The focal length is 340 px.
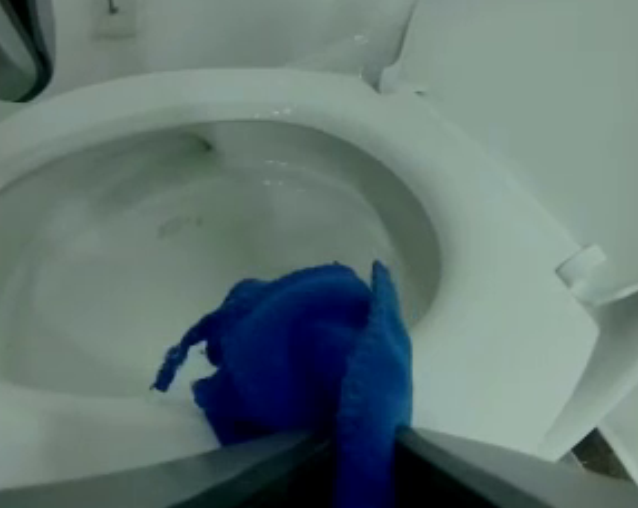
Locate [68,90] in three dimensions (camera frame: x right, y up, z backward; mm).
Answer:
(-462, 296, -519)

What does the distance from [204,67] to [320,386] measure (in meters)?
0.703

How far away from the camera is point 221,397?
12.0cm

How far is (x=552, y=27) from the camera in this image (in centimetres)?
20.8

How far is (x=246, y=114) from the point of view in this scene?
270mm

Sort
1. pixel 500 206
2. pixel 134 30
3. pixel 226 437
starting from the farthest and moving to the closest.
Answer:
pixel 134 30 > pixel 500 206 > pixel 226 437

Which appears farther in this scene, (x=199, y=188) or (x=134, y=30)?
(x=134, y=30)

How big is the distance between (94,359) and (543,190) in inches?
14.86

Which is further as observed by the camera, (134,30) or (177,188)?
(134,30)

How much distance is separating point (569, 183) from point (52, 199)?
42.1 centimetres

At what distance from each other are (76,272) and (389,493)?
0.999 feet

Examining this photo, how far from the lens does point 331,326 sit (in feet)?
0.398

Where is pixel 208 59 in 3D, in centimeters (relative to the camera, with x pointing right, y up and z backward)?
(-22.6, 38.7, -61.6)

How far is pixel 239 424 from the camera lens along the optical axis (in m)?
0.116

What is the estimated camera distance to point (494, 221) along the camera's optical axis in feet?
0.688

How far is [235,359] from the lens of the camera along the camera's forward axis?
121mm

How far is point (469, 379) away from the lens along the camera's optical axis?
5.50 inches

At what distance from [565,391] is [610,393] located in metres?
0.035

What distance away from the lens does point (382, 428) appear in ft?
0.307

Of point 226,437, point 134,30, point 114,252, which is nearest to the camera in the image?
point 226,437

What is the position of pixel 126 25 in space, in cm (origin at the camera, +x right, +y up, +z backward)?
(-34.4, 39.4, -49.3)

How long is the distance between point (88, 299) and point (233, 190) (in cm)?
17.6

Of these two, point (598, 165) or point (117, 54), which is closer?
point (598, 165)
